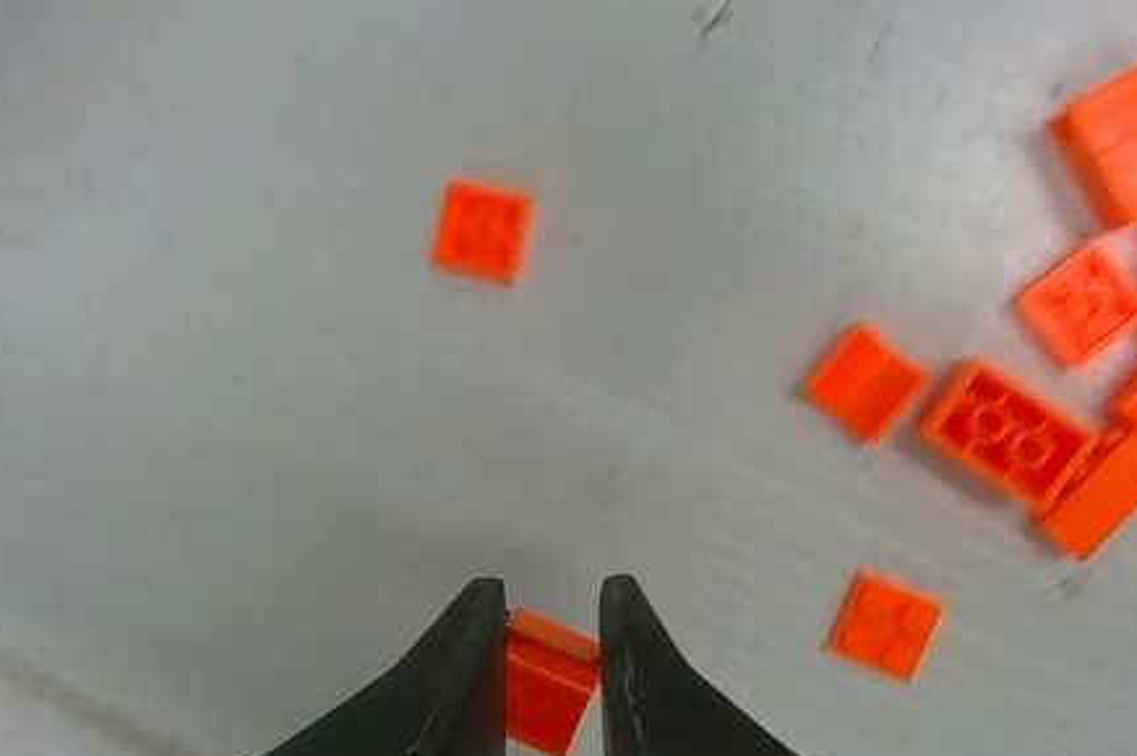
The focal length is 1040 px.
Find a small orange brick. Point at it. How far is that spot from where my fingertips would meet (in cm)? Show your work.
Where the fingertips would meet: at (555, 599), depth ≈ 14.9 cm
Small orange brick: at (885, 626), depth ≈ 19.0 cm
Forward = object depth - fingertip depth = 19.0 - 14.9 = 4.1 cm
Right of the fingertips ≈ 5.9 cm
Down from the fingertips ≈ 1.0 cm
Distance = √(forward² + right² + down²) = √(4.1² + 5.9² + 1.0²) = 7.3 cm
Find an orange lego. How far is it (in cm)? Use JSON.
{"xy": [1135, 139], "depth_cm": 16.1}
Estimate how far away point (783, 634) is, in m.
0.19
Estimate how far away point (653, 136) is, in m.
0.19
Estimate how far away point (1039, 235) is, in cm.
17.9
